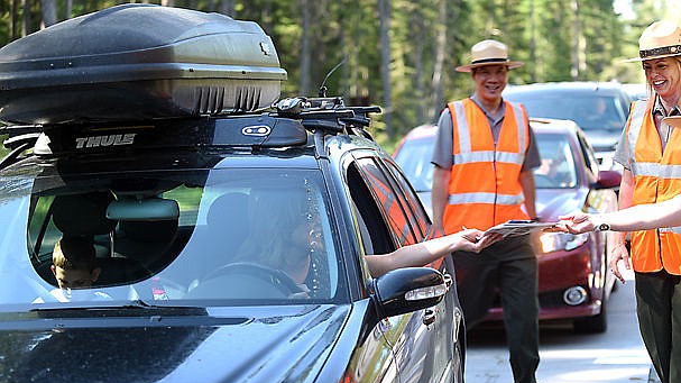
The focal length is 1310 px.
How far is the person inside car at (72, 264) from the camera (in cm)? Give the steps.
Edge pixels: (67, 235), (67, 301)
Actual size ≈ 24.4 cm
Apparent size = 301 - 235 = 66 px
Depth = focal length · actual size / apparent size = 1310 · 24.4 / 66 = 484.3 cm
